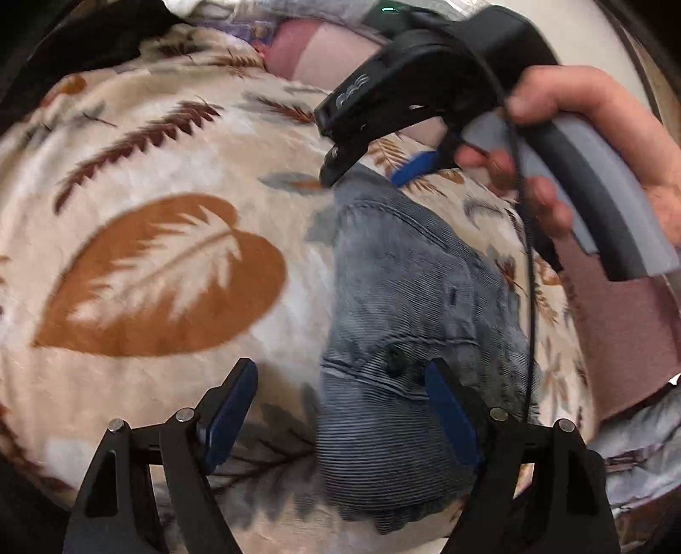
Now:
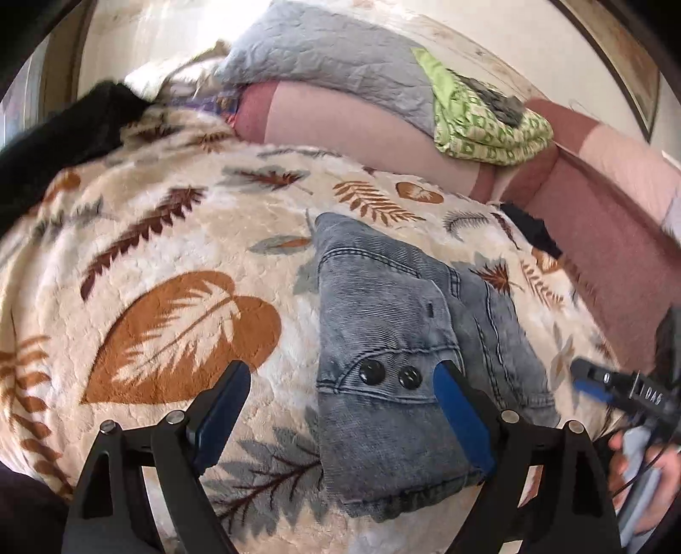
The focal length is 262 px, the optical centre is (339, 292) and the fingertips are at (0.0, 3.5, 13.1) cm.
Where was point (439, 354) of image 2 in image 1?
[456, 348]
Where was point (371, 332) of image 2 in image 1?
[398, 312]
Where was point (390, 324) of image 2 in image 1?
[413, 305]
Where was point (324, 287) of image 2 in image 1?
[346, 243]
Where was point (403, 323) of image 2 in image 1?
[425, 306]
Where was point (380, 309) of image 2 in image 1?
[406, 284]
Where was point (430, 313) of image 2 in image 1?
[452, 300]
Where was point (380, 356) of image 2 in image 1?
[404, 344]
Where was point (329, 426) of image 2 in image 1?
[338, 419]
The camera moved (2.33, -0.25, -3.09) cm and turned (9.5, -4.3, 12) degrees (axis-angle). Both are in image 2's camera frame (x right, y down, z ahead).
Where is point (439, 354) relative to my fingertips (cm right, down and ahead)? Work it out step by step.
Match in image 1: (456, 348)
Lens distortion: too large to triangulate
Depth by eye ~ 14.2 cm
Right of the camera ~ 5.8 cm
Down from the camera ~ 3.6 cm
Offset = (right, down, depth) - fingertips = (5.8, 3.6, 14.2) - (0.0, 3.5, 13.1) = (5.8, 0.1, 1.1) cm
Would the fingertips close on that exact spot? no
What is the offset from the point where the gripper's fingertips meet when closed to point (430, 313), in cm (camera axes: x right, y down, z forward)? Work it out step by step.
Match in image 1: (452, 300)
Lens distortion: too large to triangulate
Depth by eye ~ 16.1 cm
Right of the camera ~ 5.9 cm
Down from the camera ~ 1.4 cm
Offset = (right, down, depth) - fingertips = (5.9, 1.4, 16.1) - (0.0, 3.5, 13.1) = (5.9, -2.1, 3.0) cm
Would the fingertips close on that exact spot? no
